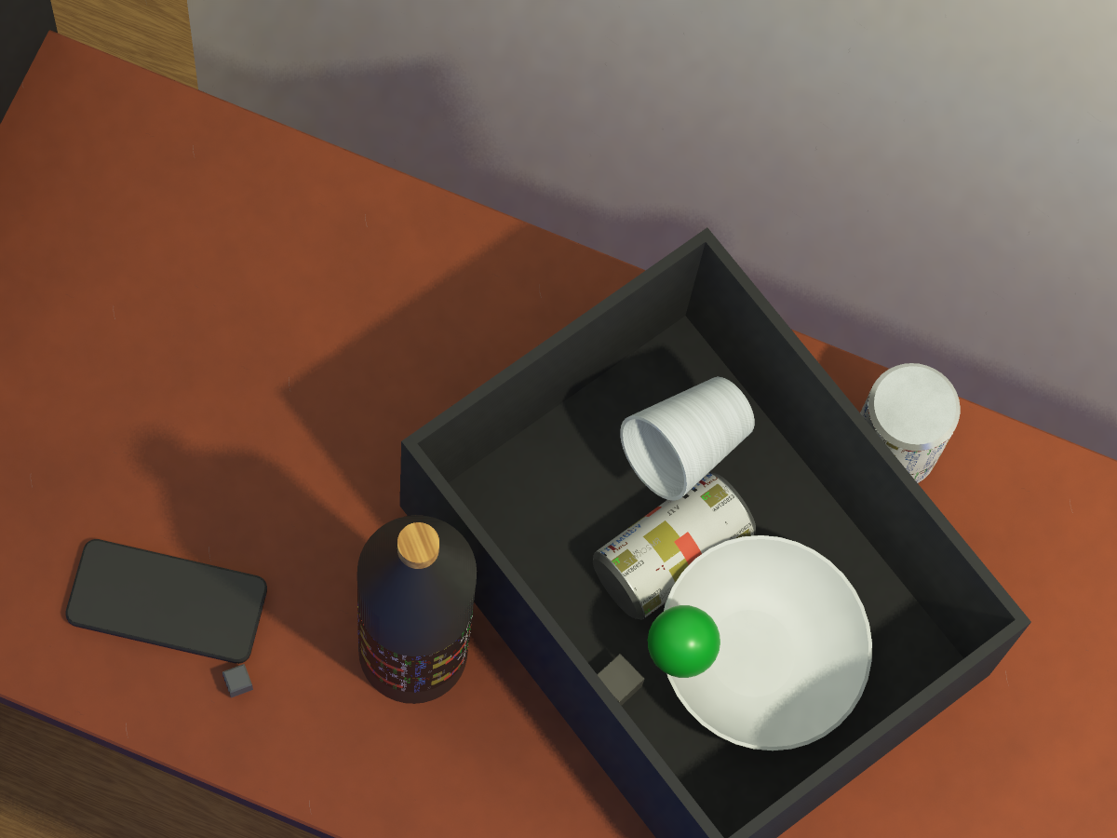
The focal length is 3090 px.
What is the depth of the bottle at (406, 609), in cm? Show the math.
True size ≈ 8.6 cm
Edges: (357, 609), (472, 609)
Size in the image = 472 − 357 = 115 px
Depth = focal length × true size ÷ size in the image = 3090 × 8.6 ÷ 115 = 231.1 cm
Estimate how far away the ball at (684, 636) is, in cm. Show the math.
True size ≈ 5.5 cm
Edges: (684, 605), (684, 677)
Size in the image = 677 − 605 = 72 px
Depth = focal length × true size ÷ size in the image = 3090 × 5.5 ÷ 72 = 236.0 cm
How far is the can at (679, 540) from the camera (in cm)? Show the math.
True size ≈ 13.0 cm
Edges: (609, 592), (740, 497)
Size in the image = √((740 − 609)² + (592 − 497)²) = 162 px
Depth = focal length × true size ÷ size in the image = 3090 × 13.0 ÷ 162 = 248.0 cm
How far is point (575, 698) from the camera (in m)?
2.40
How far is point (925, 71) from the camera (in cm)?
267.1
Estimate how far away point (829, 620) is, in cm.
249.8
